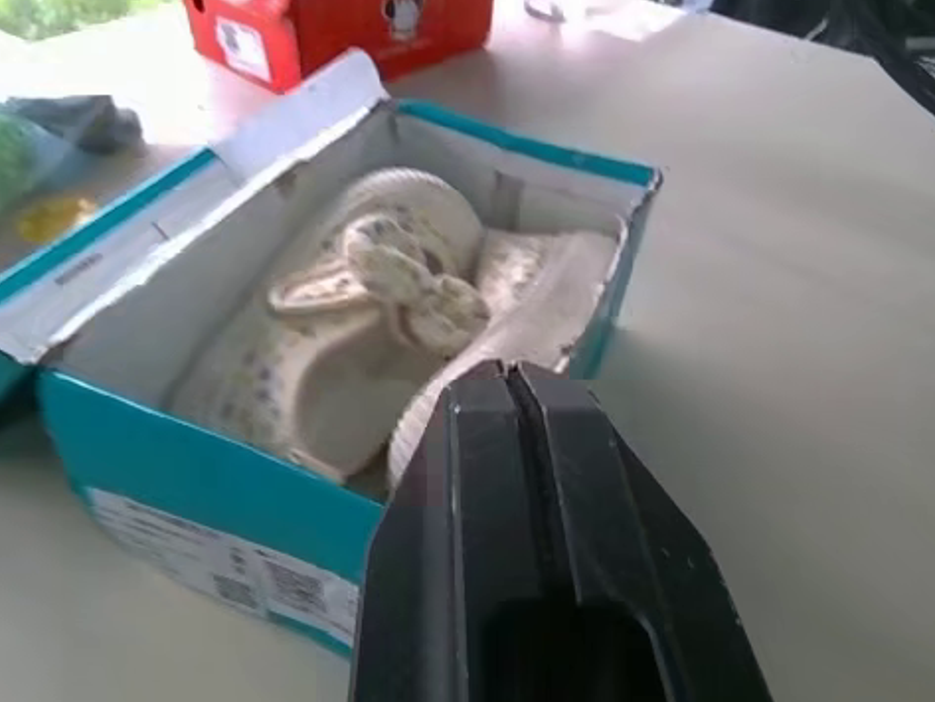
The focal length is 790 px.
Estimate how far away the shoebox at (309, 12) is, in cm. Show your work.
Real size: about 23.6 cm
Edges: (189, 14), (491, 10)
Size in the image = sqrt((491 - 189)^2 + (14 - 10)^2) = 302 px
Distance = focal length * real size / size in the image = 790 * 23.6 / 302 = 61.7 cm
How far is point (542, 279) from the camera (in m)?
0.299
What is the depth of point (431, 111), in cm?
35.5
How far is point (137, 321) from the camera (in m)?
0.255
